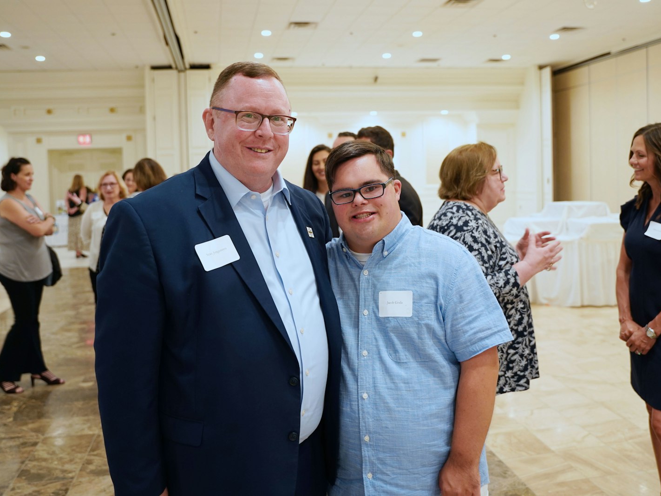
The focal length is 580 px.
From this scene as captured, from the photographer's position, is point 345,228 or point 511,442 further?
point 511,442

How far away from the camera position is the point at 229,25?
31.7 feet

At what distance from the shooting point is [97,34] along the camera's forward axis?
31.6 feet

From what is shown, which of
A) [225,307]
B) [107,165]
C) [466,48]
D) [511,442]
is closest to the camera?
[225,307]

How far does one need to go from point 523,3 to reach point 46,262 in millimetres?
7571

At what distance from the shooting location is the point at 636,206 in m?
2.73

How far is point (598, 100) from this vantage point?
1259cm

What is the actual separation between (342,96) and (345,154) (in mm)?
12856

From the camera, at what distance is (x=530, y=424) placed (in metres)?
3.91

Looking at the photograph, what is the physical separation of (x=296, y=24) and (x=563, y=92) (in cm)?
754

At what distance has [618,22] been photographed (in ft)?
32.7

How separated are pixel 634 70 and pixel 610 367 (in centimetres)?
862

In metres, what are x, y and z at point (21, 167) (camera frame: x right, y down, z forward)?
(-2.37, -0.61, 4.47)

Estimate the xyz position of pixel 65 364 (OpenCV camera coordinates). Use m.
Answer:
(-2.46, 1.08, 5.41)

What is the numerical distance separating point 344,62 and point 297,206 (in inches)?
461

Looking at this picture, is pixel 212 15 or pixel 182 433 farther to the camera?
pixel 212 15

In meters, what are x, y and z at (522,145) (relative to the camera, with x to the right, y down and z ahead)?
(4.76, -2.55, 14.39)

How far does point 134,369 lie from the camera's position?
1359 millimetres

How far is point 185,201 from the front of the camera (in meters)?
1.45

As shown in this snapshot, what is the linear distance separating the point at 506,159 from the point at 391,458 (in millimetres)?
14688

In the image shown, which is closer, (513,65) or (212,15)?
(212,15)

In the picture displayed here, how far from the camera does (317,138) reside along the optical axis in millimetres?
14738

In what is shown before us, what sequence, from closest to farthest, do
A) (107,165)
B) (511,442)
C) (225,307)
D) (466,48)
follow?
1. (225,307)
2. (511,442)
3. (466,48)
4. (107,165)
